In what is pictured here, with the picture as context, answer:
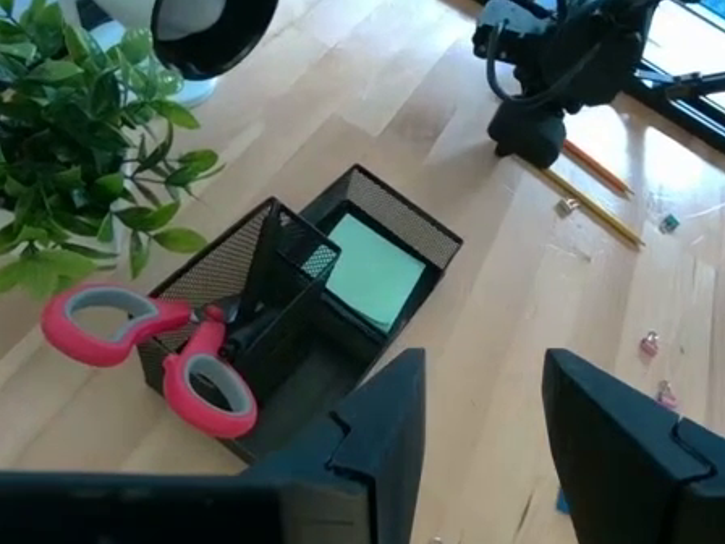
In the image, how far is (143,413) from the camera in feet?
1.097

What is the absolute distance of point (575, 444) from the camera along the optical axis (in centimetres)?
7.9

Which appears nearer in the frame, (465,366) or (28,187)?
(28,187)

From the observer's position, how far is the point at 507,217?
497 mm

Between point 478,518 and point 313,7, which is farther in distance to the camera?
point 313,7

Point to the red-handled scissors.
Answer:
(209, 335)

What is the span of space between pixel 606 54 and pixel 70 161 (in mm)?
349

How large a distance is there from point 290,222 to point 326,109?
0.235 m

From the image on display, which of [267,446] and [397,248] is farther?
[397,248]

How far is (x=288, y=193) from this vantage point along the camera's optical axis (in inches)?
17.62

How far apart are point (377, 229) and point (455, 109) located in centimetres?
21.1

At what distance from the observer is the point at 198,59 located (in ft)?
1.375

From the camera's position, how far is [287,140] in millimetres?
478

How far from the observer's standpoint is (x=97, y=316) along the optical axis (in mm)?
357

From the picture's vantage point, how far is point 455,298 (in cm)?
43.4

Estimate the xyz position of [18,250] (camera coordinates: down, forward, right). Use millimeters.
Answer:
(-11, 299, -180)

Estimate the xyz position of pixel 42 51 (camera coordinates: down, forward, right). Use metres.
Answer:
(-0.114, 0.292, -0.164)

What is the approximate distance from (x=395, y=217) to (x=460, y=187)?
11.7 cm
